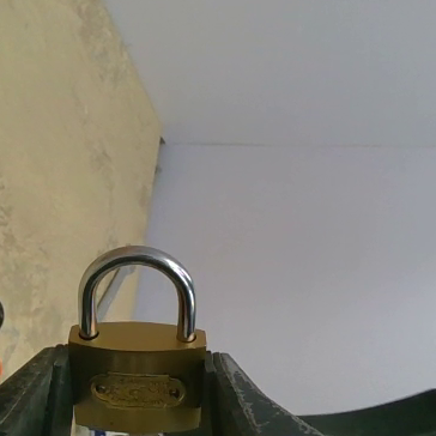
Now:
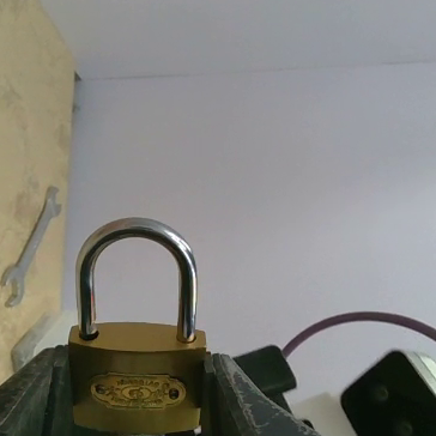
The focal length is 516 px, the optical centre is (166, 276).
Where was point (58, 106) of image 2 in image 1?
[142, 168]
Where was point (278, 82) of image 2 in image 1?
[360, 157]
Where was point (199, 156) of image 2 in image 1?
[275, 225]
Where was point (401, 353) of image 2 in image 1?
moved
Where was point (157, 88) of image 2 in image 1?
[238, 155]
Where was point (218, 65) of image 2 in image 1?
[300, 138]
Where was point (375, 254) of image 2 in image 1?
out of view
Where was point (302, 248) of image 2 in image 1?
[376, 327]
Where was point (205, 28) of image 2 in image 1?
[292, 103]
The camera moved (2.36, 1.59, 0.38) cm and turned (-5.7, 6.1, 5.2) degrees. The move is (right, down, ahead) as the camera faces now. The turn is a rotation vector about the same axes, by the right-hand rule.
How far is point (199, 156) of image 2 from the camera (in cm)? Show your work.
Same point in image 1: (275, 225)
Lens distortion: small
Without the rotation = (275, 225) rotated by (5.7, -6.1, -5.2) degrees = (213, 167)
Disparity in x = 213 - 199 = 14 px
Pixels from centre = 213 - 166 = 47 px
Depth = (focal length * move right - pixels from centre * move ahead) / disparity = (516 * 2.36 - 47 * 0.38) / 14 = (1217.76 - 17.86) / 14 = 1199.9 / 14 = 85.7 cm
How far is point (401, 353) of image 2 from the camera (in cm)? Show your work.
Same point in image 1: it moved, so can't triangulate
Depth by eye ≈ 22.2 cm
